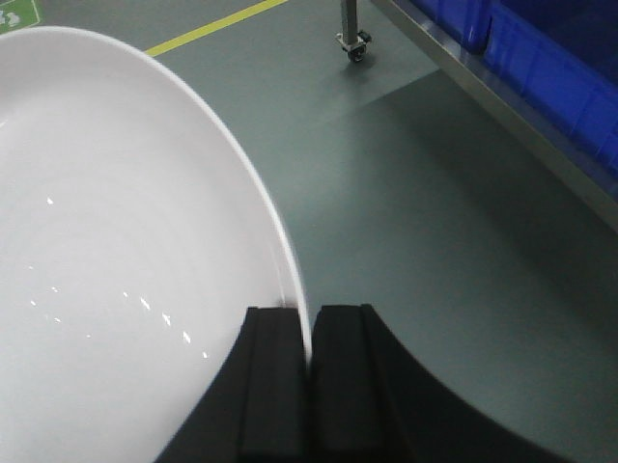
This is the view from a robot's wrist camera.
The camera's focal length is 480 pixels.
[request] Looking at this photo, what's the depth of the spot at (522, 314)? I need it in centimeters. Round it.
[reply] 116 cm
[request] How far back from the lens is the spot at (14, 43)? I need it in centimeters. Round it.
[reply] 15 cm
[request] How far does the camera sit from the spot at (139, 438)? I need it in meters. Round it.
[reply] 0.16 m
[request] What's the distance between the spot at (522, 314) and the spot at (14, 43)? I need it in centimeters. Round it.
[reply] 121 cm
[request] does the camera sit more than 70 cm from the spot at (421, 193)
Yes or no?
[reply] Yes
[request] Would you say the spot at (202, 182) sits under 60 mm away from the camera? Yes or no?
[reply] No
